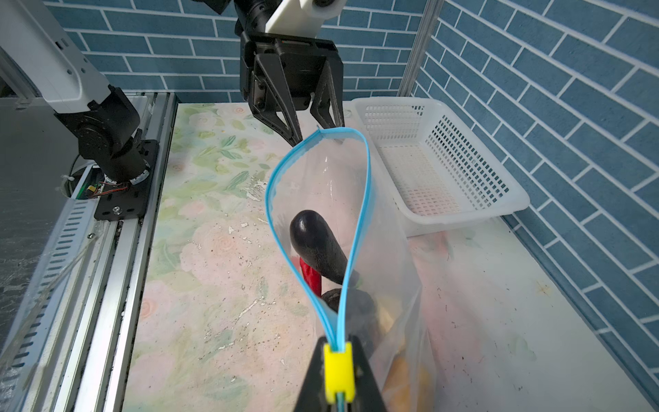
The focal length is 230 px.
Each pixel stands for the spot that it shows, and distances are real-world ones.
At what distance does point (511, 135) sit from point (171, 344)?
0.722 metres

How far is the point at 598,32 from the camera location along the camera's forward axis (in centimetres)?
37.2

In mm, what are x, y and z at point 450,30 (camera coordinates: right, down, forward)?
(313, -473, 632)

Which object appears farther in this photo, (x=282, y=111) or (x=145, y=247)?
(x=145, y=247)

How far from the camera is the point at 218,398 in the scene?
0.926ft

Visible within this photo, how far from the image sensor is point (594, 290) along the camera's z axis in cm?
41.8

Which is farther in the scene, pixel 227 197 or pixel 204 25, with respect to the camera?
pixel 204 25

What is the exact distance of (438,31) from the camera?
0.669m

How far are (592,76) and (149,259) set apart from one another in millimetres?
781

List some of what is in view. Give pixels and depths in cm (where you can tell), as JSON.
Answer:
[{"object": "red chili", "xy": [310, 278]}, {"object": "white perforated basket", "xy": [445, 171], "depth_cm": 57.2}]

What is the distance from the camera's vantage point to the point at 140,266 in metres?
0.356

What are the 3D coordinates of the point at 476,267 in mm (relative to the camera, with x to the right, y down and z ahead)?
(272, 93, 449)

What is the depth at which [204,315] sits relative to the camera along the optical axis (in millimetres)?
331

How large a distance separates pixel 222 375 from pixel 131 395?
10.1cm

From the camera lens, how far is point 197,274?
36.2cm

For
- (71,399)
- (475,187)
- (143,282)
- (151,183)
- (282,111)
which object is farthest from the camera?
(475,187)

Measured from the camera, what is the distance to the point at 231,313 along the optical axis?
1.105 ft

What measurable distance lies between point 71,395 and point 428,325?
464mm
